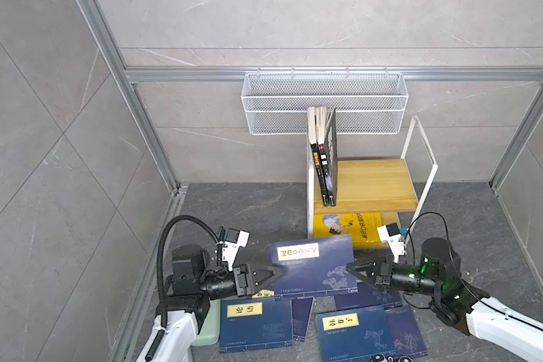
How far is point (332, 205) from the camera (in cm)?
89.2
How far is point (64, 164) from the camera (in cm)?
74.5
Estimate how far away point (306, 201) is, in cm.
85.9
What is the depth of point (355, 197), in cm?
92.6
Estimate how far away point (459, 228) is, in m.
1.114
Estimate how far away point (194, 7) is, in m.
0.818
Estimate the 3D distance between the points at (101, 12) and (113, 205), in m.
0.481
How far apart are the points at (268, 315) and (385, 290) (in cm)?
34.8
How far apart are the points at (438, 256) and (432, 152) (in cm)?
29.4
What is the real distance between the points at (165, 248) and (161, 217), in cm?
64.9
